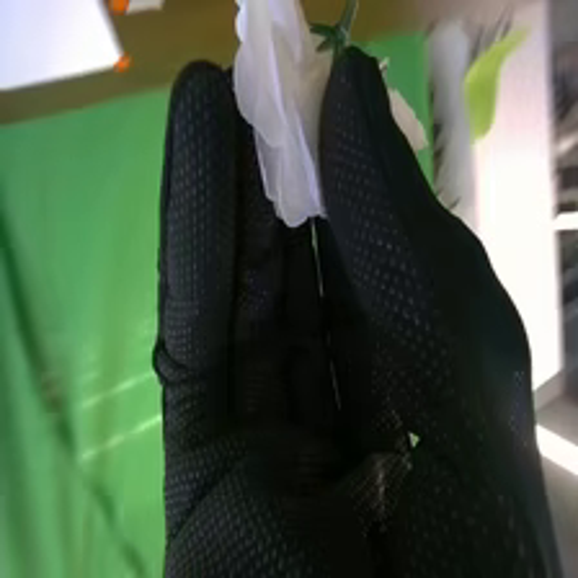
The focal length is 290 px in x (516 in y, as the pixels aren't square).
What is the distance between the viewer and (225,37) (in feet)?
0.96

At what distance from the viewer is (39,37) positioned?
21.4 centimetres

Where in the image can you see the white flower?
(279, 109)

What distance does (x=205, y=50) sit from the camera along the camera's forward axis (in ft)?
0.98

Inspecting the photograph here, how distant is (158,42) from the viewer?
0.872 feet

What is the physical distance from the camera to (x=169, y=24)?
0.25m

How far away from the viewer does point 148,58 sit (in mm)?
279

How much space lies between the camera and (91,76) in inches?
10.71

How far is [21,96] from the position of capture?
0.865 feet
